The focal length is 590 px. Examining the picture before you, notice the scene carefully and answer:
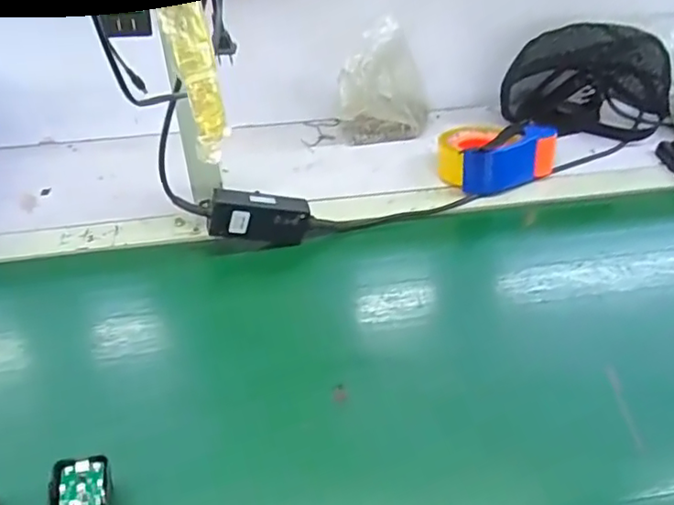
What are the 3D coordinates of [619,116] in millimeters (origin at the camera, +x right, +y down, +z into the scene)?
(459, -221, 962)

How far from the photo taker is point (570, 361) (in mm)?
708

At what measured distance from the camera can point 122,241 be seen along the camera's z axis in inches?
29.21

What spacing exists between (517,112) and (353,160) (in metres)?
0.31

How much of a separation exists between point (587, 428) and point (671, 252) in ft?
0.76

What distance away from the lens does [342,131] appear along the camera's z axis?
0.96 metres

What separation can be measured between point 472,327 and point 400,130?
0.32 m

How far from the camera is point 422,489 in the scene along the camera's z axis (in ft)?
2.75

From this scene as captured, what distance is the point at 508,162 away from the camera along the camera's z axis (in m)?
0.79

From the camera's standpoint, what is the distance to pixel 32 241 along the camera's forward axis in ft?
2.43

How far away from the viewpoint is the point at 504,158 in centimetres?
78.5

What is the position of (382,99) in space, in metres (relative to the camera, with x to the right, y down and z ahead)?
(0.067, -0.228, 0.881)

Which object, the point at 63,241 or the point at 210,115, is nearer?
the point at 210,115

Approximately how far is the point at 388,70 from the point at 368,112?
0.07 meters

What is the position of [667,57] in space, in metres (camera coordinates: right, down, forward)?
(0.487, -0.288, 0.874)

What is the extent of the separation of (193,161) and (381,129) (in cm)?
34.0

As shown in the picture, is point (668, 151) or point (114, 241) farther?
point (668, 151)

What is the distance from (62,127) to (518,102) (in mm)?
743

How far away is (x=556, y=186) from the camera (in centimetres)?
82.9

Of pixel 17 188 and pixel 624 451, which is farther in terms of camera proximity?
pixel 17 188

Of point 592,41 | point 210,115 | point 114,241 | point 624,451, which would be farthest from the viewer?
point 592,41

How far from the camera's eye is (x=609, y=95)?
3.179 ft

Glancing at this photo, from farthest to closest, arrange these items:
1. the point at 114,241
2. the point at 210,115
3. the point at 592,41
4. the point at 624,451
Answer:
the point at 592,41 → the point at 114,241 → the point at 624,451 → the point at 210,115
